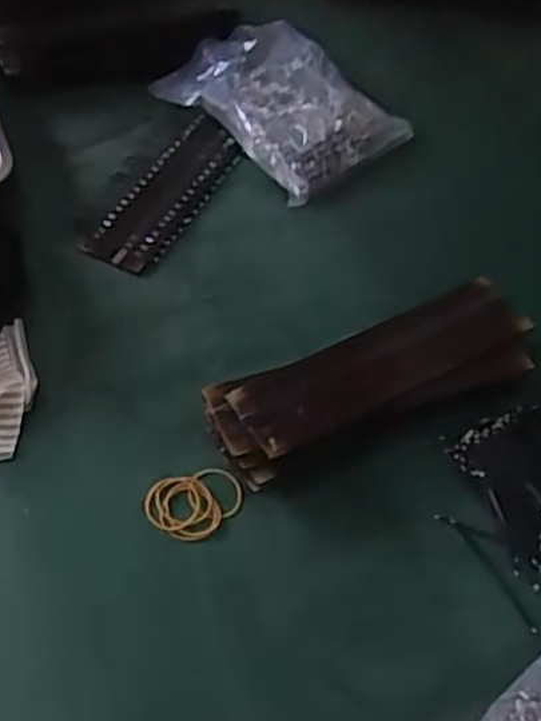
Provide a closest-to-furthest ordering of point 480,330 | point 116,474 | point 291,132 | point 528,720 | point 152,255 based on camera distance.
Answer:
1. point 528,720
2. point 116,474
3. point 480,330
4. point 152,255
5. point 291,132

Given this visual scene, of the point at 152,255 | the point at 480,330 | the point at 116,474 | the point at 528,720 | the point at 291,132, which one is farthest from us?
the point at 291,132

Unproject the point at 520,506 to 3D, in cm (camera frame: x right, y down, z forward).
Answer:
(18.9, 11.6, 61.1)

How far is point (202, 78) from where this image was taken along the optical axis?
2.924 feet

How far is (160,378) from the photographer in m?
0.653

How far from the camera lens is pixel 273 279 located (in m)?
0.748

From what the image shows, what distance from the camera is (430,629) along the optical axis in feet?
1.804

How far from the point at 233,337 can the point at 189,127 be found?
28.8 cm

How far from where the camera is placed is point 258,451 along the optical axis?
1.856ft

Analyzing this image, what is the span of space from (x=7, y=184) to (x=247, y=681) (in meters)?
0.504

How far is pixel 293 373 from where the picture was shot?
608 millimetres

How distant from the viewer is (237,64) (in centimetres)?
89.7

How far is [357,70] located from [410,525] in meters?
0.638

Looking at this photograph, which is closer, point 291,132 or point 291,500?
point 291,500

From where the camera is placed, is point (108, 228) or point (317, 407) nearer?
point (317, 407)

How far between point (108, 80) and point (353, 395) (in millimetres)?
499

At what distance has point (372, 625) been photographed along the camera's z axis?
543 mm

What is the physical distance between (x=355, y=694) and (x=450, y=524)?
0.161m

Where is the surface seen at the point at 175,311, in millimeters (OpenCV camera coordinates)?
(-88, -42, 700)

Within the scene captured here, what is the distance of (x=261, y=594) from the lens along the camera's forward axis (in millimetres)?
539

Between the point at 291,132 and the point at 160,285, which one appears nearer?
the point at 160,285

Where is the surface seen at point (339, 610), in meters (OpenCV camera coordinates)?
(0.050, 0.182, 0.544)

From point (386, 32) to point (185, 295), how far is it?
47.8 centimetres
